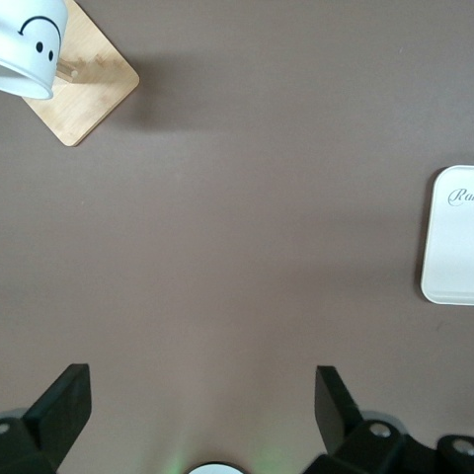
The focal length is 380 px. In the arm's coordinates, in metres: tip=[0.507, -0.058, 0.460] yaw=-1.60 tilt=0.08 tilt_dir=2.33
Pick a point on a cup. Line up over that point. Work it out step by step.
Cup: pixel (8, 48)
Going straight down, the gripper lands at: (238, 237)
Offset right in the picture ≈ -0.179 m
Offset up in the picture ≈ 0.201 m
Picture right, in the arm's axes = (cos(yaw), sin(yaw)) = (cos(-1.60), sin(-1.60)) = (-0.029, -1.000)
Picture up, in the arm's axes = (-sin(yaw), cos(yaw)) = (1.000, -0.029)
Move = offset right * picture right + offset up * picture up = -0.179 * (-0.029, -1.000) + 0.201 * (1.000, -0.029) = (0.206, 0.173) m
New position = tip + move = (0.507, -0.058) + (0.206, 0.173) = (0.713, 0.115) m
Distance to move = sqrt(0.206^2 + 0.173^2) = 0.269 m
Lined up to begin with (within 0.02 m)? 0.269 >= 0.02, so no
